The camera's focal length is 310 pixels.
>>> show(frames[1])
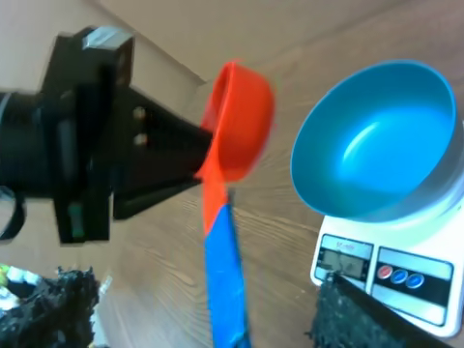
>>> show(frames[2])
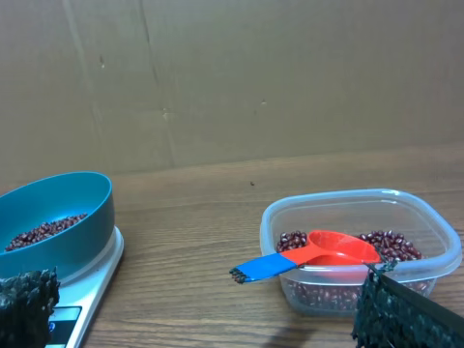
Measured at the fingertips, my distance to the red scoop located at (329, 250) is 218mm.
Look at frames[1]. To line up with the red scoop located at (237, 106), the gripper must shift right.
